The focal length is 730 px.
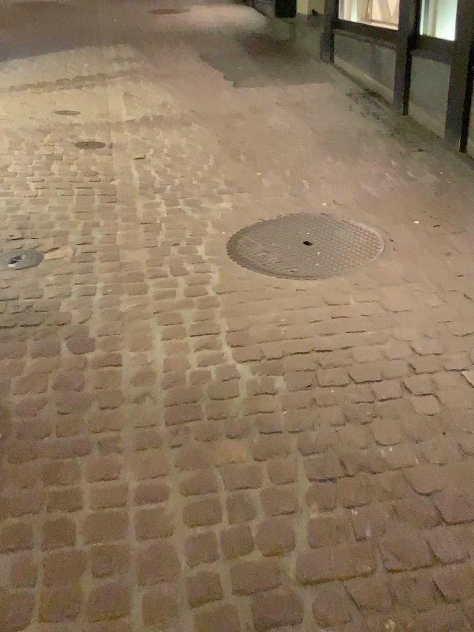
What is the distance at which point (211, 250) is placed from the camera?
3233 mm

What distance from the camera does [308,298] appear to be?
2.80m

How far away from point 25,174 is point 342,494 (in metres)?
2.99

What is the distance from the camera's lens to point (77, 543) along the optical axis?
174 cm

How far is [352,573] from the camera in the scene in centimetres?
162

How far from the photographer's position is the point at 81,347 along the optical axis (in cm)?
253

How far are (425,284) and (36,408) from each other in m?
1.54

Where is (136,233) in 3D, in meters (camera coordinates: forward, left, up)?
(3.42, 0.47, 0.39)

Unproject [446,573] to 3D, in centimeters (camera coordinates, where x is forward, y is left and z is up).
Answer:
(161, -46, -57)

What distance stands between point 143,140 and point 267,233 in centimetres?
172

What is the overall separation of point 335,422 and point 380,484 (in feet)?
0.92

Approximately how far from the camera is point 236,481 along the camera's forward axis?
191cm

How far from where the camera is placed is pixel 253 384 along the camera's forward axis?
2.30m

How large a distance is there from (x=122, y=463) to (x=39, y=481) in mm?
216

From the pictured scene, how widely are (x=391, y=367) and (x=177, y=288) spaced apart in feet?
3.18

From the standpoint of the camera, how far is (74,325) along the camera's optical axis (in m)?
2.66

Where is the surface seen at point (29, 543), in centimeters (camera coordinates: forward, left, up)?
(174, 48, -53)

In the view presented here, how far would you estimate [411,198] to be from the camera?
3.70 m
